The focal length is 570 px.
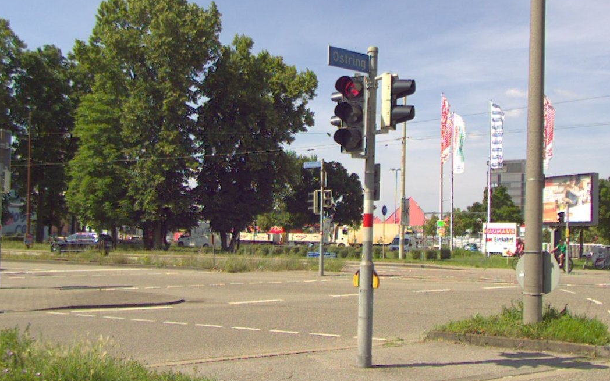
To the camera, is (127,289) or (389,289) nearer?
(127,289)

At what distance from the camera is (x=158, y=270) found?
20452 mm

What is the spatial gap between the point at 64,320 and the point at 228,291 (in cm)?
598

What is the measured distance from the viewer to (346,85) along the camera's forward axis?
6364 mm

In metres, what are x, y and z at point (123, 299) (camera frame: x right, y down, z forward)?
(-4.02, 2.32, 12.29)

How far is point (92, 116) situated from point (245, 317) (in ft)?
148

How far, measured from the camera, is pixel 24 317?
31.3ft

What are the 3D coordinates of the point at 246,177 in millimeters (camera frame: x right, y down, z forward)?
(-5373, -1157, 51645)

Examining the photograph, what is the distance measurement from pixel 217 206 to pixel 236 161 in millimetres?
4642

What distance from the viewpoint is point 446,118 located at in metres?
43.8

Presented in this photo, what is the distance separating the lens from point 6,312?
10.0 metres

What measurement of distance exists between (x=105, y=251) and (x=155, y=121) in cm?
1818

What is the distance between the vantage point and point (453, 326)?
8.03m

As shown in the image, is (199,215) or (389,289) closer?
(389,289)

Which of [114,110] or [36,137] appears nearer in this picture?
[114,110]

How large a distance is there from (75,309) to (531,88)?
8.64 m

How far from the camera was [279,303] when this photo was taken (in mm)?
12001

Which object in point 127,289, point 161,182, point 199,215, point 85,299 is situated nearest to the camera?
point 85,299

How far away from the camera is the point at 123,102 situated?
44.2 meters

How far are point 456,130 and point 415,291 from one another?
36924 millimetres

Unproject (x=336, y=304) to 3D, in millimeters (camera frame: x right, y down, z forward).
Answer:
(638, 2312, 12069)

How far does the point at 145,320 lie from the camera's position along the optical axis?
9.42 m

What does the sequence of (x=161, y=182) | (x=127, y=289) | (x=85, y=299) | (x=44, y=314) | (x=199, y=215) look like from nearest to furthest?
(x=44, y=314) < (x=85, y=299) < (x=127, y=289) < (x=161, y=182) < (x=199, y=215)
